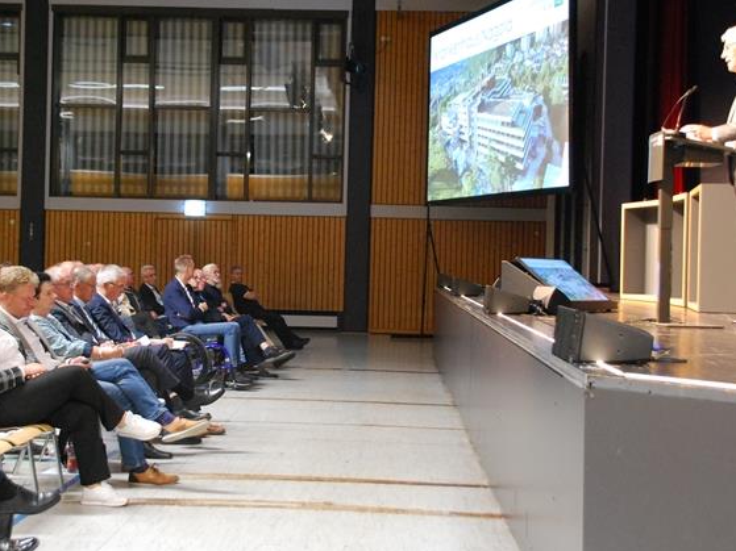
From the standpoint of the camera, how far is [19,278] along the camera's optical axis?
419 centimetres

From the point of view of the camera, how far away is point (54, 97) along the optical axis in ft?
42.7

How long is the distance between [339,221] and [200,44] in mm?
3036

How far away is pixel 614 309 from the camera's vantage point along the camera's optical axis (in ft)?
18.6

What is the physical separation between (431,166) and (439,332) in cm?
249

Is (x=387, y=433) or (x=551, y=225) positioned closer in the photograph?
(x=387, y=433)

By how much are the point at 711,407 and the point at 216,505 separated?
249 centimetres

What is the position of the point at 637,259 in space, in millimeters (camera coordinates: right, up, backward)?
(1995, 117, -7330)

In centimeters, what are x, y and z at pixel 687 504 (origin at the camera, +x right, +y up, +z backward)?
(71, -51, -220)

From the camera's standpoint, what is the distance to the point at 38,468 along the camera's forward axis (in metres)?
4.71

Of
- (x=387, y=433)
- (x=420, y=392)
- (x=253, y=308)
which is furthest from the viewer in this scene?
(x=253, y=308)

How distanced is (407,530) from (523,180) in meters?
5.56

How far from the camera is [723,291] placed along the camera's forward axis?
561cm

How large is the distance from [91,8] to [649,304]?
9.33 m

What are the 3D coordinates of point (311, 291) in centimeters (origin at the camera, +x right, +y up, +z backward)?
(-76, -21, -1316)

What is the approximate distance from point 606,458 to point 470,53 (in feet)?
27.0

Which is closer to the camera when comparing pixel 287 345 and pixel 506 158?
pixel 506 158

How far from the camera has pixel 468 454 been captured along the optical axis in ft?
17.8

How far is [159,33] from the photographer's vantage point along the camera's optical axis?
13.1 meters

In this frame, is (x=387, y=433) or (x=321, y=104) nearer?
(x=387, y=433)

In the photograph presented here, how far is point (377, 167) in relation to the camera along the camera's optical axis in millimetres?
13053

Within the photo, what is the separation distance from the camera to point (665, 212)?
4.20m

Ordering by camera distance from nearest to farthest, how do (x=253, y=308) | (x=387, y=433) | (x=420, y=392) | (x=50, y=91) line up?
(x=387, y=433)
(x=420, y=392)
(x=253, y=308)
(x=50, y=91)
